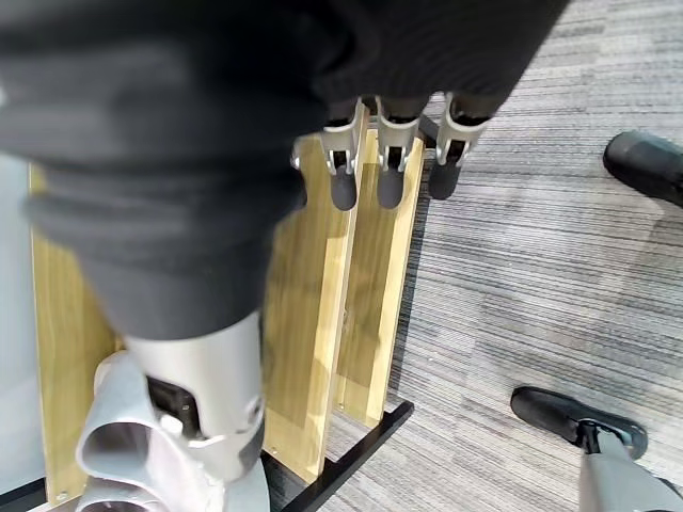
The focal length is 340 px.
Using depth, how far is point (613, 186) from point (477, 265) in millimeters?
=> 221 millimetres.
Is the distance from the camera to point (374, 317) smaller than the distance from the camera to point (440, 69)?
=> No.
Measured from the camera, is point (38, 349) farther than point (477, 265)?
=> No.
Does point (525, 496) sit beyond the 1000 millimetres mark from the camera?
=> No.
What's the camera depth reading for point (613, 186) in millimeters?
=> 495 millimetres.
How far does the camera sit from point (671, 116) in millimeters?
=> 449 millimetres.
